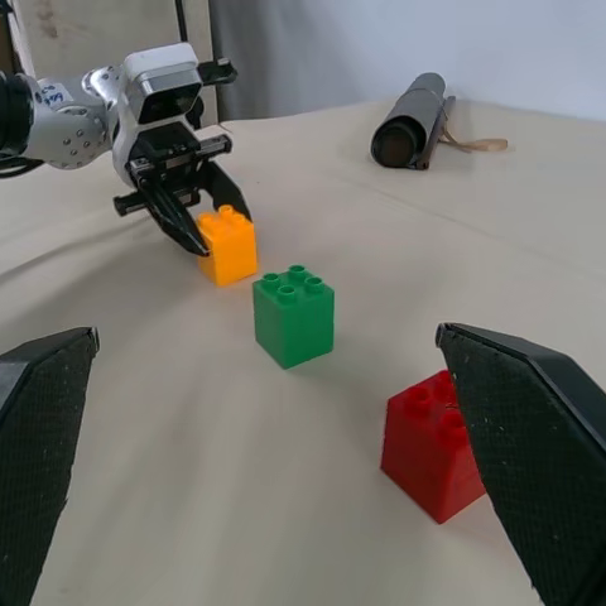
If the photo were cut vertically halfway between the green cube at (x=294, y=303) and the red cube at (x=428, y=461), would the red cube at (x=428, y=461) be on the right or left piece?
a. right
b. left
a
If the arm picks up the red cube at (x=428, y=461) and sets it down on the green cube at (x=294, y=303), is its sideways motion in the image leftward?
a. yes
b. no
a
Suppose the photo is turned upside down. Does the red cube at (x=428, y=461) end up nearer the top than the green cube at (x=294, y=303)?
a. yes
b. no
a
